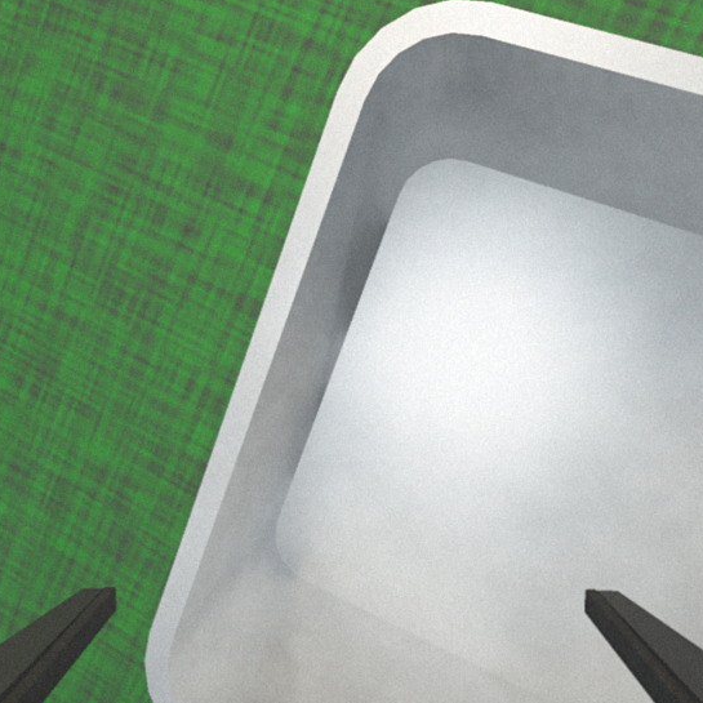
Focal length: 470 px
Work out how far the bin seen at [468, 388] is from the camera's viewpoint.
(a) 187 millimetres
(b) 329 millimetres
(a) 187 millimetres
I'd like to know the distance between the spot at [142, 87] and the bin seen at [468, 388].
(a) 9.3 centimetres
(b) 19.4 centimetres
(b) 19.4 centimetres
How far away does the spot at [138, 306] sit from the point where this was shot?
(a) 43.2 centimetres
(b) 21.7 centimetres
(b) 21.7 centimetres
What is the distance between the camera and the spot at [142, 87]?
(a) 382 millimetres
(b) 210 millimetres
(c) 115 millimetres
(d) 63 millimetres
(b) 210 millimetres
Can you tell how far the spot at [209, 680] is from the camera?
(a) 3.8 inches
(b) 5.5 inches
(b) 5.5 inches
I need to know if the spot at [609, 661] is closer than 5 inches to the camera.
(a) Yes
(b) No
(b) No
